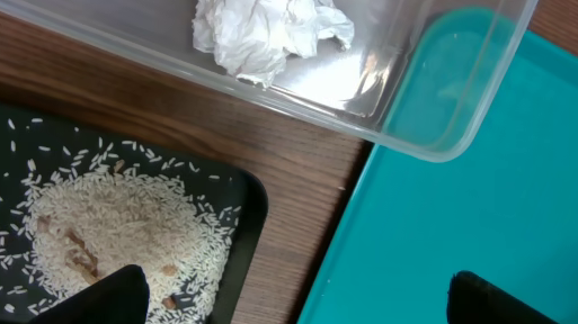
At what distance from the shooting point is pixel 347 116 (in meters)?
0.268

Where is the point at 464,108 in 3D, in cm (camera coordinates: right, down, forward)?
(8.8, -2.7, 18.0)

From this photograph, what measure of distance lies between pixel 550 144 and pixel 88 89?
14.30 inches

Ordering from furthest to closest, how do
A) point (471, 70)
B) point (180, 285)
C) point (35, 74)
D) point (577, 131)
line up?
point (577, 131), point (180, 285), point (35, 74), point (471, 70)

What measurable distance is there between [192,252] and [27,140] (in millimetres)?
129

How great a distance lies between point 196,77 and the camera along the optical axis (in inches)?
9.61

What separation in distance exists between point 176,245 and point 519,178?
11.25 inches

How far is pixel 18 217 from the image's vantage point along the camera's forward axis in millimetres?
243

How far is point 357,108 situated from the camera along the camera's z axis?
26.8 cm

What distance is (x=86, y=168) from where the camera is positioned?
245mm

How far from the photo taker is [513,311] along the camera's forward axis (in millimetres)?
70

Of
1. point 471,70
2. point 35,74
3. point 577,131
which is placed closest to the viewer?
point 471,70

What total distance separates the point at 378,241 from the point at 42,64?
26.7 cm

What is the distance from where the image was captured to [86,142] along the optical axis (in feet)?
0.794

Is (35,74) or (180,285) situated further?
(180,285)

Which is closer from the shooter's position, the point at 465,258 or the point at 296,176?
the point at 296,176

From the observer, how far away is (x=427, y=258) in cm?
30.6

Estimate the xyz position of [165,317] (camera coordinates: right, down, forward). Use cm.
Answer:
(-9.2, 11.6, 27.5)

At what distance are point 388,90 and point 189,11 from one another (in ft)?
0.488

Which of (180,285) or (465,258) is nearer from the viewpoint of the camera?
(180,285)

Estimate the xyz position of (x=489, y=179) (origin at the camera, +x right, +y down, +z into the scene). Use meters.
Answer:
(0.169, 0.015, 0.302)

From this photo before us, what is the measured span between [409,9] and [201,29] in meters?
0.150

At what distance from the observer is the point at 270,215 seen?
278mm
